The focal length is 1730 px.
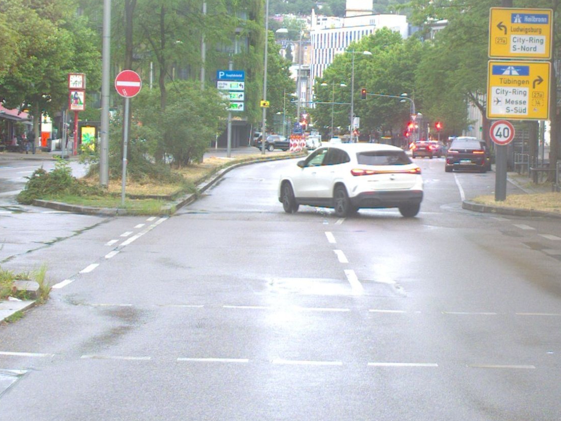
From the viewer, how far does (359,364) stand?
41.5 feet

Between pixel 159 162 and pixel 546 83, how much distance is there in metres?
12.4

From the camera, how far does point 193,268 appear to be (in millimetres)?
22086

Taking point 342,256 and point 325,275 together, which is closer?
point 325,275

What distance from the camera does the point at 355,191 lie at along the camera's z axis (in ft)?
123

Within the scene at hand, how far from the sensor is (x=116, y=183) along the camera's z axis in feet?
139

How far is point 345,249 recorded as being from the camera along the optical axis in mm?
26687

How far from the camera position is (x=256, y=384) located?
11644mm

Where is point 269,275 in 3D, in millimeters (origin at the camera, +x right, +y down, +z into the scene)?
(-130, 774, 21030)

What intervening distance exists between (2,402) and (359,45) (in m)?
32.1

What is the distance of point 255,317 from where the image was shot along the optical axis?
15.8 meters

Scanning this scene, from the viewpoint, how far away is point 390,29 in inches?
1643

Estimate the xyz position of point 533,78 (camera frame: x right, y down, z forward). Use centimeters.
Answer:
(608, -314, 4158)

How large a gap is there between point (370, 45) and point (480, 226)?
30.2 feet

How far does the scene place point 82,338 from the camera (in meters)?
13.8

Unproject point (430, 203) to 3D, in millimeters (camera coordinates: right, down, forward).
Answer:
(3206, -152, 37067)

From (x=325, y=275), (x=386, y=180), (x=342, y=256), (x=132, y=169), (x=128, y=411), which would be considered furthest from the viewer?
(x=132, y=169)

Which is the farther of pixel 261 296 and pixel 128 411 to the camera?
pixel 261 296

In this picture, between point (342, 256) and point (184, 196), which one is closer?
point (342, 256)

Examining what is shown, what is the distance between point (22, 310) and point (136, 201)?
24434 millimetres

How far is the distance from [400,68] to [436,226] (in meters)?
8.79

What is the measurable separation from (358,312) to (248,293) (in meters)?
2.10

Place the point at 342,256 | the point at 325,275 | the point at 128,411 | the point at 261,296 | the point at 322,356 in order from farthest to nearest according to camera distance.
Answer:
the point at 342,256, the point at 325,275, the point at 261,296, the point at 322,356, the point at 128,411
